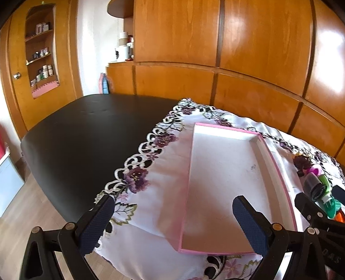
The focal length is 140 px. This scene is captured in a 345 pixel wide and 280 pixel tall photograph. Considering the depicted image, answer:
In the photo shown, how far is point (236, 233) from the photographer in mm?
161

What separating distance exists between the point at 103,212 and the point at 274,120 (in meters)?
0.651

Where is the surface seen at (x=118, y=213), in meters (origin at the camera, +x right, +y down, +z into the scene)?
(-0.085, 0.112, 0.188)

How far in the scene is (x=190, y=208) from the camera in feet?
0.659

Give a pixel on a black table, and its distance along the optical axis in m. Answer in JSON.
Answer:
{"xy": [89, 136], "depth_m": 0.373}

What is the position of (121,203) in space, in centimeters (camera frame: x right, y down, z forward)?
(-8.4, 10.1, 20.5)

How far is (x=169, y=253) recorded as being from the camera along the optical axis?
0.143m

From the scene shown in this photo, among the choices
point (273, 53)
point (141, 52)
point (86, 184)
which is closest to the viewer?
point (86, 184)

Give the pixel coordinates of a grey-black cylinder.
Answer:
(313, 185)

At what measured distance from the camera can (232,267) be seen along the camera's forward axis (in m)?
0.121

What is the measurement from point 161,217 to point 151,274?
91 millimetres

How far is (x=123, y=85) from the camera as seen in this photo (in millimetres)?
708

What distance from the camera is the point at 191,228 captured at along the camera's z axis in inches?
6.81

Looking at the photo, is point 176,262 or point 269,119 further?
point 269,119

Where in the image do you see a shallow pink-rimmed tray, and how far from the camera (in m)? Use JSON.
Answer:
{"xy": [228, 181], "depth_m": 0.244}

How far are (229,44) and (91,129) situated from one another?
0.577m

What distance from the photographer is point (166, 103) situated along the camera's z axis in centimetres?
56.3

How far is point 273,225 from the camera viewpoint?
56mm

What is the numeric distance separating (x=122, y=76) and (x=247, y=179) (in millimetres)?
733

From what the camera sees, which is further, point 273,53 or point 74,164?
point 273,53
